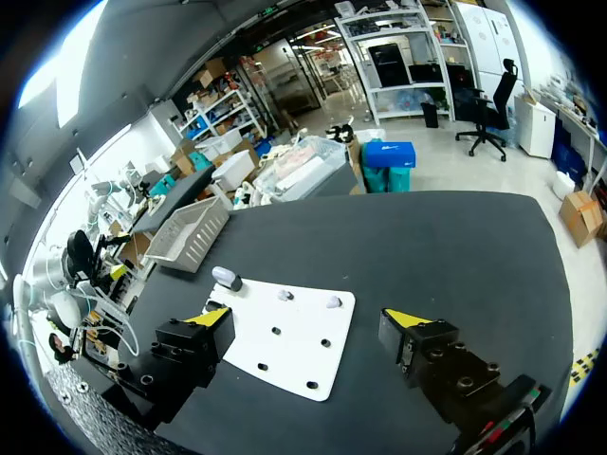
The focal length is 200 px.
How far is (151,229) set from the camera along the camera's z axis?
1.18 metres

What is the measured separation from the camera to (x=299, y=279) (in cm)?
33.6

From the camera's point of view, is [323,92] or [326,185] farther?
[323,92]

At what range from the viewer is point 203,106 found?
2978mm

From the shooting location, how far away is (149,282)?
59.2 cm

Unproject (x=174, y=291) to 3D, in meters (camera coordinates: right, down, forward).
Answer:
(-0.382, 0.154, 0.469)

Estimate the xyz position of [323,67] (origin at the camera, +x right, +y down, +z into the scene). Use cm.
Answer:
(39.2, -414.7, 354.8)

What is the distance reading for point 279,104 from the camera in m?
3.24

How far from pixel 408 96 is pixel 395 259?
301.2 cm

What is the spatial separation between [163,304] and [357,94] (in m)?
4.89

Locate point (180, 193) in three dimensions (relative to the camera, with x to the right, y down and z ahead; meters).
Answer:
(-0.972, -0.338, 1.283)

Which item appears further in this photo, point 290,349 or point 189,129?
point 189,129

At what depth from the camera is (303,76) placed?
3907 millimetres

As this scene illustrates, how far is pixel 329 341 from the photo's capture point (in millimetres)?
233

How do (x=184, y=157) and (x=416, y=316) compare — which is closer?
(x=416, y=316)

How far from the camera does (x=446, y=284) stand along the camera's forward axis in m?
0.22

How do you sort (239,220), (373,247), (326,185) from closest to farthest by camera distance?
(373,247) → (239,220) → (326,185)

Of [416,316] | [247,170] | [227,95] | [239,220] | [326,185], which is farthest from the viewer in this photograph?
[227,95]

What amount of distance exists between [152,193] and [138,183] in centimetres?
67.7

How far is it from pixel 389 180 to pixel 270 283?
118.6 centimetres

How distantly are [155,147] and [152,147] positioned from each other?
0.260 feet

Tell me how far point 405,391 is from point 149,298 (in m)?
0.76

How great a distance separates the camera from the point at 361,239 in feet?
1.11
